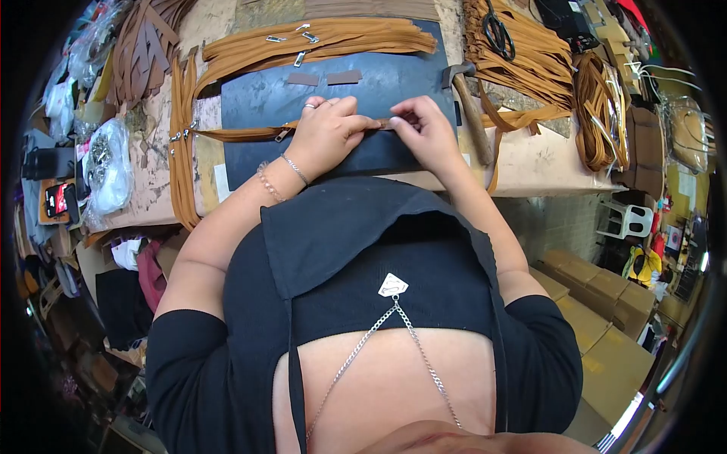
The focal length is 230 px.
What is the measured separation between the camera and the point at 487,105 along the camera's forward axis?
1.187 feet

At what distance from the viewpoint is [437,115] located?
28.5cm

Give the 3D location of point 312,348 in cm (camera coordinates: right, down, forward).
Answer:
(-4.3, 9.3, 15.2)

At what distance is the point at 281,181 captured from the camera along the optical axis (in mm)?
286

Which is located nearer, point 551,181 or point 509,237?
point 509,237

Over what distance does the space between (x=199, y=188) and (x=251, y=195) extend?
18.0 centimetres

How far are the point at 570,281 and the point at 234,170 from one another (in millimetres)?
1933

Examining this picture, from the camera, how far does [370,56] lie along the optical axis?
320mm

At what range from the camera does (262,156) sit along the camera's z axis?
335 millimetres

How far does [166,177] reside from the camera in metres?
0.318

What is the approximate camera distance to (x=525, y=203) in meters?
1.395

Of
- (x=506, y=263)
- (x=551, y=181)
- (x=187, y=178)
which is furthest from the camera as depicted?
(x=551, y=181)

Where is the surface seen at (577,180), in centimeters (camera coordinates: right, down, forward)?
(64.7, -13.5, 49.8)

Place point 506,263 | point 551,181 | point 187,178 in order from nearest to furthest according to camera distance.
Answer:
point 506,263
point 187,178
point 551,181

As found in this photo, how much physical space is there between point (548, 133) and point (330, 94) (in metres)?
0.531

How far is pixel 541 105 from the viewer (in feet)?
1.332

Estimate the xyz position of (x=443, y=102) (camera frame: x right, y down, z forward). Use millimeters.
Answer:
(127, -210, 350)

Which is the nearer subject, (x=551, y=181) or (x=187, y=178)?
(x=187, y=178)

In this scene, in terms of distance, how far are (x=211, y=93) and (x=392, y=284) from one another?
1.427 feet

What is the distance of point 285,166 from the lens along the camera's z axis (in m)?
0.294

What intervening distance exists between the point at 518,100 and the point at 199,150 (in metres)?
0.666

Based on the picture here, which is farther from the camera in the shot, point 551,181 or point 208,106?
point 551,181

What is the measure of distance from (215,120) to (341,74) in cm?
23.5
